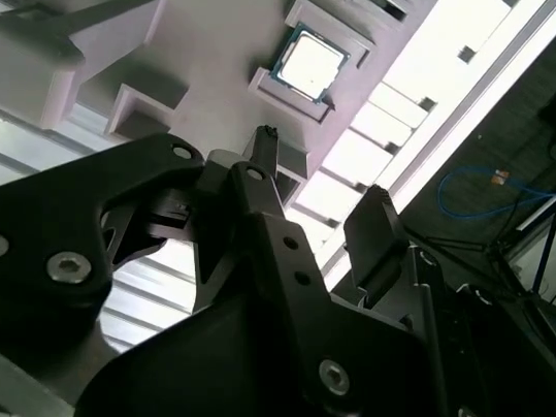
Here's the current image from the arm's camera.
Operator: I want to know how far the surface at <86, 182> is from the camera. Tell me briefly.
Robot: About 8.6 centimetres from the camera.
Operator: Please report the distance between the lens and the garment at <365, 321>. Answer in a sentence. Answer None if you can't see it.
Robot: None
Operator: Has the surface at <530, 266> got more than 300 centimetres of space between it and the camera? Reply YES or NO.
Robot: NO.
